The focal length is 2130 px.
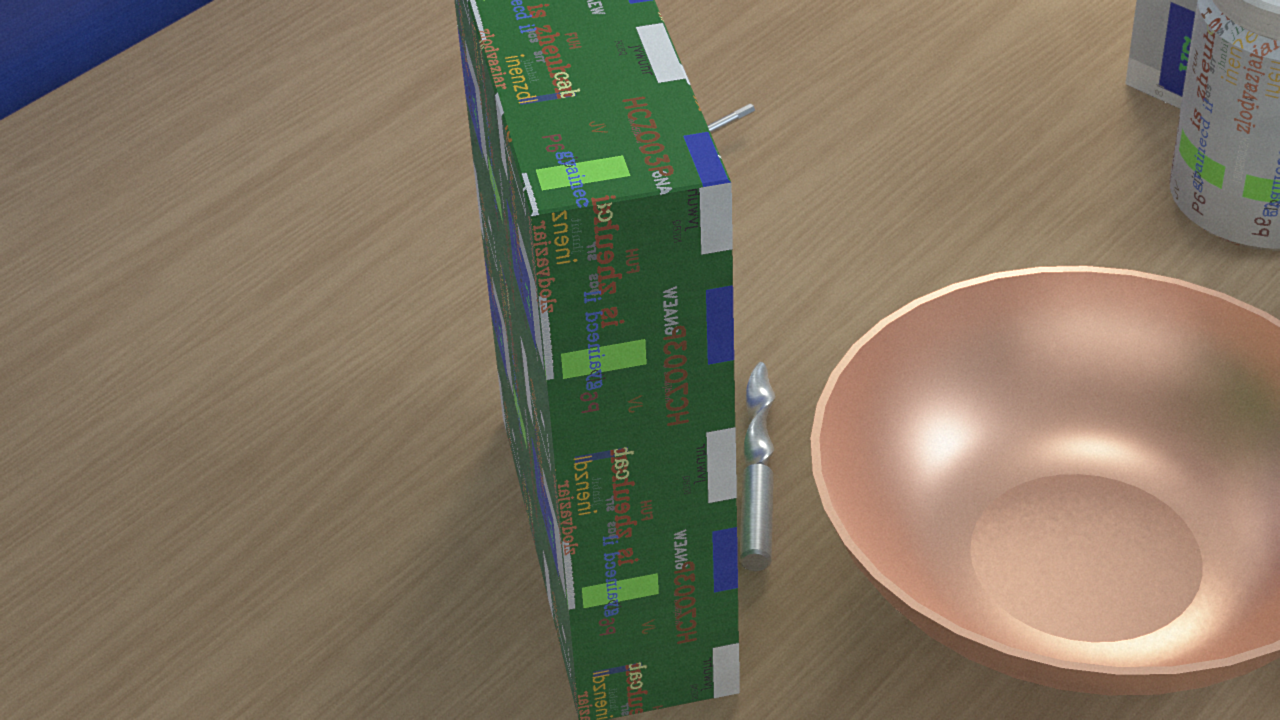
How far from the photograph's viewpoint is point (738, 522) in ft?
2.55

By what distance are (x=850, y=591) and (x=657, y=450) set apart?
146mm

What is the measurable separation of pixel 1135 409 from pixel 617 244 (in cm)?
28.9

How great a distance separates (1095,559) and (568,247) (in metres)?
0.27

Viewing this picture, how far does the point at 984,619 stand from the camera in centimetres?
73.1

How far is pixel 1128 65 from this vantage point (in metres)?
0.96

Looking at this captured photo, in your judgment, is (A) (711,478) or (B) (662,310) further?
(A) (711,478)

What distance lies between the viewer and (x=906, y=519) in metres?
0.76

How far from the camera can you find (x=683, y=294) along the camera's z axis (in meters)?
0.60

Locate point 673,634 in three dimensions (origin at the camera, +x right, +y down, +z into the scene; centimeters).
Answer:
(1.1, 8.9, 69.0)

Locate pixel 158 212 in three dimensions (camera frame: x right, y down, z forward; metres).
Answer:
(-0.211, -0.065, 0.931)

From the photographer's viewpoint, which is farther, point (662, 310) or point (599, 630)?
point (599, 630)

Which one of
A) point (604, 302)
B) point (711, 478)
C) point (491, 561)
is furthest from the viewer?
point (491, 561)

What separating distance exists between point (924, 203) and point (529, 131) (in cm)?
35.4

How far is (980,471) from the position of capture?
0.78 meters

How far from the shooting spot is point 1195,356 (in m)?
0.78

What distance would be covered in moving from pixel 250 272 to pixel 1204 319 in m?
0.39

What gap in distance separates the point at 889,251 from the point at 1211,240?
134 millimetres

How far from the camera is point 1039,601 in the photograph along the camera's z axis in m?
0.74

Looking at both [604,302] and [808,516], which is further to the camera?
[808,516]

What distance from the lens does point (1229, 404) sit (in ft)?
2.54

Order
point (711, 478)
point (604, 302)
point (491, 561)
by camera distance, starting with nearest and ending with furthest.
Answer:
1. point (604, 302)
2. point (711, 478)
3. point (491, 561)

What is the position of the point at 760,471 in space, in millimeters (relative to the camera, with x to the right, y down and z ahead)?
(44, 41, 780)
